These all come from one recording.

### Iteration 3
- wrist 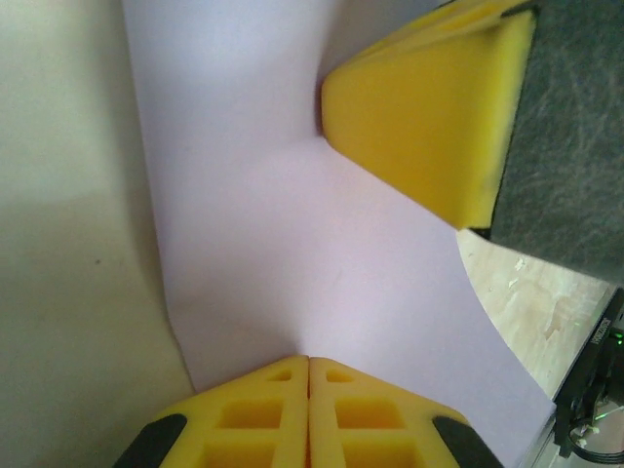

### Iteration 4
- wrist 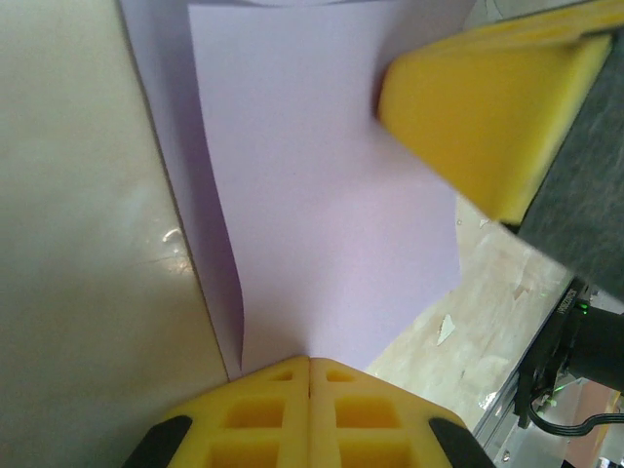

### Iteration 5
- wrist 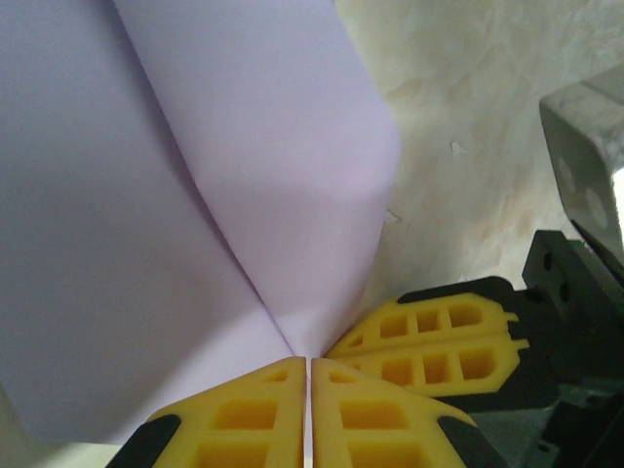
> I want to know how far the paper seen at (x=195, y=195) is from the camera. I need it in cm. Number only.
9.1
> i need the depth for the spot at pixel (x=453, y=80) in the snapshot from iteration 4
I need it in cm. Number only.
7.3
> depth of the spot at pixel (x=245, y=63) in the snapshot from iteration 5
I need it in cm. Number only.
9.0
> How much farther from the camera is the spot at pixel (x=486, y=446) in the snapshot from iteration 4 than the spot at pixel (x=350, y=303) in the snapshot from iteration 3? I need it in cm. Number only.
15.3
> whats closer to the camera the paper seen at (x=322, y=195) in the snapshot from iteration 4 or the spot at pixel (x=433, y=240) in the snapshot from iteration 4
paper seen at (x=322, y=195) in the snapshot from iteration 4
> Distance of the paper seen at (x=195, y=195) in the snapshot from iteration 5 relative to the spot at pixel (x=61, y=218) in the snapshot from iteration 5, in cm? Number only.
2.8
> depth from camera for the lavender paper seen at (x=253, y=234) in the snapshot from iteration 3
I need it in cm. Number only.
7.9
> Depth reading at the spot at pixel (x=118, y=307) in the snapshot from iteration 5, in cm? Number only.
8.5
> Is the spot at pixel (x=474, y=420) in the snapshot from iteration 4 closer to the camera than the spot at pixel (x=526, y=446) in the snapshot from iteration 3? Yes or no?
Yes
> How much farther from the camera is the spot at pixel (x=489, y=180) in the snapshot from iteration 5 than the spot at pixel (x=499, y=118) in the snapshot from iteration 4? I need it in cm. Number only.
13.2
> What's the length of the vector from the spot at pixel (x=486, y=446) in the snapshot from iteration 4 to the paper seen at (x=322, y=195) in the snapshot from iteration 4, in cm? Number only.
25.5
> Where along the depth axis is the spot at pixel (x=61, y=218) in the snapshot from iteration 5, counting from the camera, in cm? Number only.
7.3
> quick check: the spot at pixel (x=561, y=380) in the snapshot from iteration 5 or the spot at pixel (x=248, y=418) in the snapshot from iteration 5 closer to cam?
spot at pixel (x=248, y=418) in the snapshot from iteration 5
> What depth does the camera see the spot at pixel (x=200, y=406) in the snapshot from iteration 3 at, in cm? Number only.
6.8
